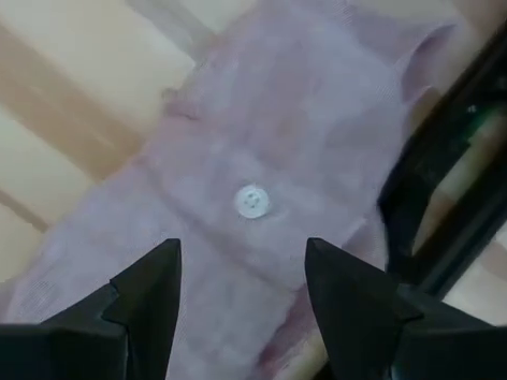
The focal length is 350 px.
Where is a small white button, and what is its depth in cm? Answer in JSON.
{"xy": [251, 201], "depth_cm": 20.8}
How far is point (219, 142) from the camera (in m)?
0.20
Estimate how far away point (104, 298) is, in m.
0.07
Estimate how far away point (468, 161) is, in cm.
22.1
